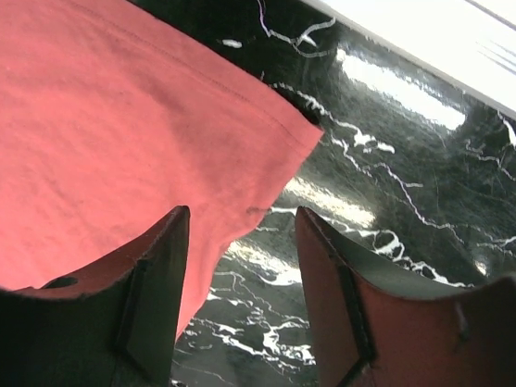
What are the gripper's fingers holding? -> Nothing, they look open and empty
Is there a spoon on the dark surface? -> No, there is no spoon in view.
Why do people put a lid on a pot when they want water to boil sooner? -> The lid keeps heat and steam in, so the water warms up faster.
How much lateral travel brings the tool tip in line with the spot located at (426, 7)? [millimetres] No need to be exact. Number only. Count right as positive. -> 94
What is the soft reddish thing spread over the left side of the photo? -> A piece of cloth
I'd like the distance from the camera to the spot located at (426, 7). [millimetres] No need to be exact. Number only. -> 183
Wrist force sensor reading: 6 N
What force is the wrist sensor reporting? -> The wrist sensor is reporting 6 N.
